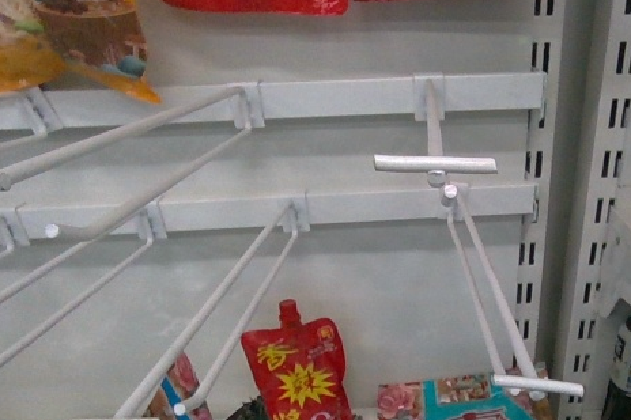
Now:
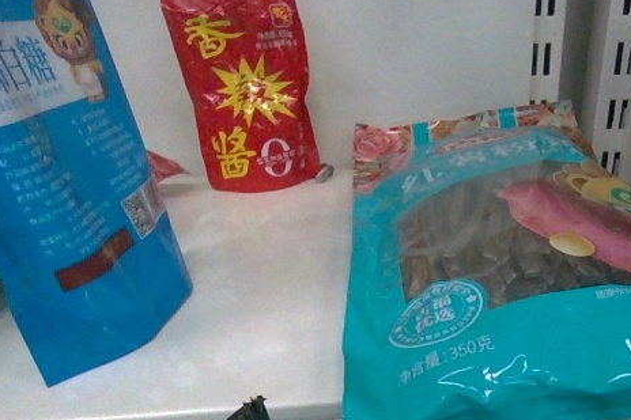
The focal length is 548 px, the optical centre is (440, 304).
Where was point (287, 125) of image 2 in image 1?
[329, 402]
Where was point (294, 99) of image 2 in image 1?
[334, 384]
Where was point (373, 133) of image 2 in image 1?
[392, 389]
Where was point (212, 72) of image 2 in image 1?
[275, 377]
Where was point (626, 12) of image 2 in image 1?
[586, 303]
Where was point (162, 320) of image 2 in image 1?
out of view
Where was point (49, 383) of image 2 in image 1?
out of view
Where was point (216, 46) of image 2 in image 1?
[279, 360]
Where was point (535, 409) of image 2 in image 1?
out of view
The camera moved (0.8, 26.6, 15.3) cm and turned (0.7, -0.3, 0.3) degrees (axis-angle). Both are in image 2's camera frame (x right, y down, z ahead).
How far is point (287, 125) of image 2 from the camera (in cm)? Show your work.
Same point in image 1: (329, 402)
Lens distortion: small
Corrected for the turn = (329, 402) rotated by (-0.7, 0.3, -0.3) degrees = (332, 409)
Shift in y = 409 - 125 = 284 px
Pixels from centre = 409 - 304 = 105 px
Depth = (focal length · move down - pixels from centre · move ahead) / shift = (548 · 26.6 - 105 · 15.3) / 284 = (14576.8 - 1606.5) / 284 = 12970.3 / 284 = 45.7 cm
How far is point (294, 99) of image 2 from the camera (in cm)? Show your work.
Same point in image 1: (334, 384)
Lens distortion: small
Corrected for the turn = (334, 384) rotated by (-0.7, 0.3, -0.3) degrees = (337, 391)
Shift in y = 391 - 99 = 292 px
Pixels from centre = 391 - 304 = 87 px
Depth = (focal length · move down - pixels from centre · move ahead) / shift = (548 · 26.6 - 87 · 15.3) / 292 = (14576.8 - 1331.1) / 292 = 13245.7 / 292 = 45.4 cm
